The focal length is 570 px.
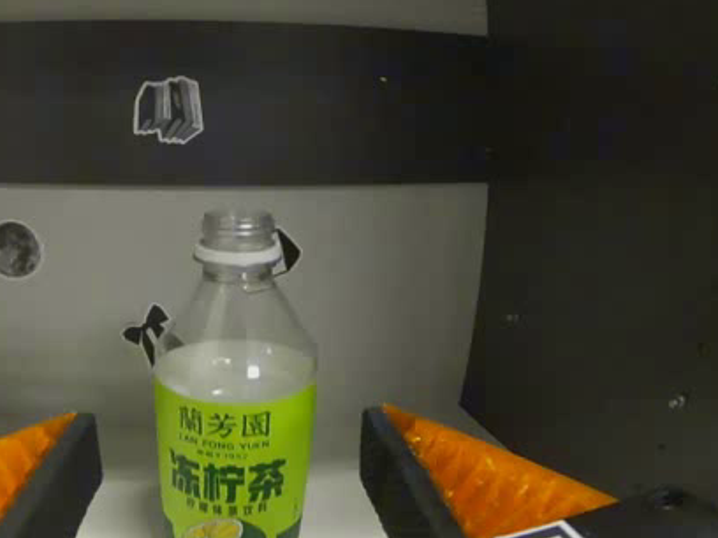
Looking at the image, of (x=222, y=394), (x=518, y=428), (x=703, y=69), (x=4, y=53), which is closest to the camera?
(x=222, y=394)

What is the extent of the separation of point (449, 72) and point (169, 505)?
34.1cm

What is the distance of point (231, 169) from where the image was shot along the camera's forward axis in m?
0.340

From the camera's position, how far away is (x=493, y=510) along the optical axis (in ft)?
0.363

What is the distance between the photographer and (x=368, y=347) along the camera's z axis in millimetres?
412

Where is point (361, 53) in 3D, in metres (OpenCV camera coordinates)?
(0.006, -0.159, 0.345)

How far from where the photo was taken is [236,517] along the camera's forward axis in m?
0.202

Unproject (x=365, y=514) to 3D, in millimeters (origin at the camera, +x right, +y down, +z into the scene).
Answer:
(13, 174, 322)

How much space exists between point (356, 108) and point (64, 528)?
31.7 centimetres

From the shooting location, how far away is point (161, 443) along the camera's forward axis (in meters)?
0.201

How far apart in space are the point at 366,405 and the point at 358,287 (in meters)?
0.112

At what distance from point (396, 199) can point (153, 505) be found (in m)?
0.277

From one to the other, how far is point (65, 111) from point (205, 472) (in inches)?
9.99

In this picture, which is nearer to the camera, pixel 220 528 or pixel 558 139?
pixel 220 528

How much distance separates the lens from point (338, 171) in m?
0.363

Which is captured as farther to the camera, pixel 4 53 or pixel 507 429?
pixel 507 429

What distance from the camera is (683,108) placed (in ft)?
0.740

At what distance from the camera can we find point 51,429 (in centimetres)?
13.8

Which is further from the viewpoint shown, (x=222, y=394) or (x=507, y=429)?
(x=507, y=429)

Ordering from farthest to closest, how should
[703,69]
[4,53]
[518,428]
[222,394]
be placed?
[518,428], [4,53], [703,69], [222,394]

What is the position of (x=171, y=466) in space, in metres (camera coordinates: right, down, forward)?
(-0.066, 0.090, 0.199)

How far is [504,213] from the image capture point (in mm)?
388

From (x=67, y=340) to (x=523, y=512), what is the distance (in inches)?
12.89
